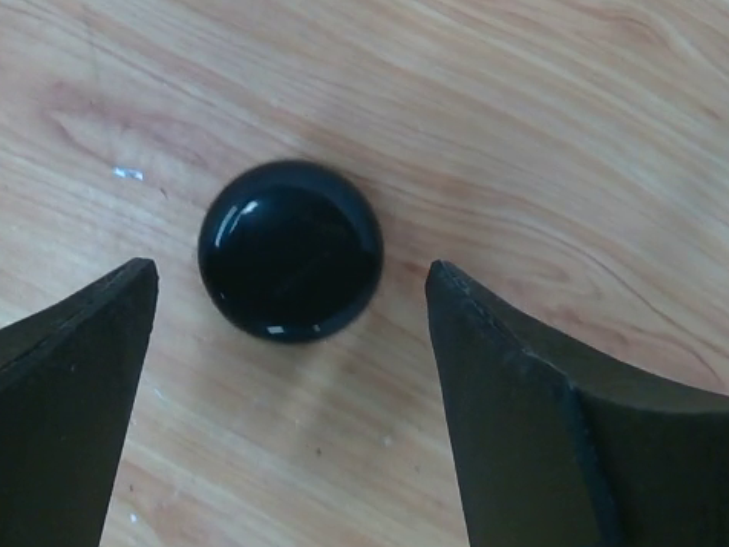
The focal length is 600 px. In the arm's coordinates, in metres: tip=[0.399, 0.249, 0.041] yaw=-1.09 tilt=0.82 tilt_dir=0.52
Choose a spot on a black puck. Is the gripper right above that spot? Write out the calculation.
Black puck: pixel (291, 248)
Spot straight below the gripper: (290, 274)
Gap right in the picture ≈ 0.000 m
Gap up in the picture ≈ 0.007 m
Picture right, in the arm's axes = (cos(yaw), sin(yaw)) = (cos(-1.09), sin(-1.09)) = (0.462, -0.887)
Picture up, in the arm's axes = (-sin(yaw), cos(yaw)) = (0.887, 0.462)
Move = gap right · picture right + gap up · picture up = 0.000 · (0.462, -0.887) + 0.007 · (0.887, 0.462) = (0.006, 0.003) m
New position = tip + move = (0.399, 0.249) + (0.006, 0.003) = (0.405, 0.252) m
Length of the move = √(0.006² + 0.003²) = 0.007 m
Lined up (within 0.02 m)? 0.007 < 0.02, so yes
